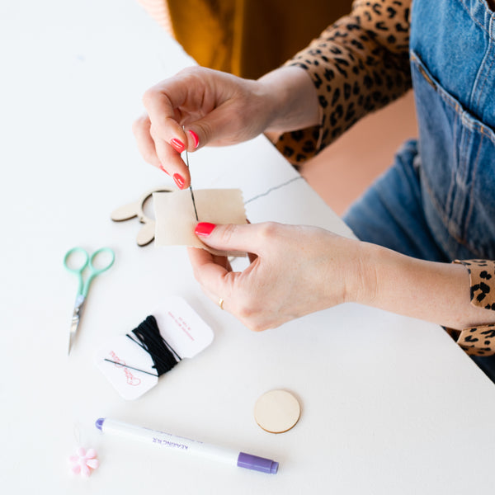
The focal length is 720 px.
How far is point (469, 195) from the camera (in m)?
0.632
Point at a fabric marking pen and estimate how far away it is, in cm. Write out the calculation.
Location: (187, 445)
Endpoints: (96, 422), (276, 469)
Span in pixels = sqrt((276 - 96)^2 + (469 - 422)^2) = 186 px
True span ≈ 12.9 cm
Distance from the camera = focal length * true span / span in pixels = 720 * 12.9 / 186 = 49.9 cm
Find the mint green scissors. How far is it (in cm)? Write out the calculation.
Location: (82, 284)
Endpoints: (68, 353), (95, 251)
Span in pixels = sqrt((95 - 68)^2 + (353 - 251)^2) = 106 px
True span ≈ 8.4 cm
Distance from the camera = focal length * true span / span in pixels = 720 * 8.4 / 106 = 57.1 cm
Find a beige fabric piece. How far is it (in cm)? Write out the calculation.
Location: (185, 216)
Endpoints: (156, 222), (243, 206)
Span in pixels = sqrt((243 - 156)^2 + (222 - 206)^2) = 88 px
True span ≈ 6.8 cm
Distance from the camera = focal length * true span / span in pixels = 720 * 6.8 / 88 = 55.6 cm
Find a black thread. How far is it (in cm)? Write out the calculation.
Location: (155, 346)
Endpoints: (140, 323), (171, 369)
Span in pixels = sqrt((171 - 140)^2 + (369 - 323)^2) = 55 px
True span ≈ 4.1 cm
Distance from the camera = focal length * true span / span in pixels = 720 * 4.1 / 55 = 53.7 cm
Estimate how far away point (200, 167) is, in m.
0.646
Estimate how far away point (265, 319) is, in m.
0.528
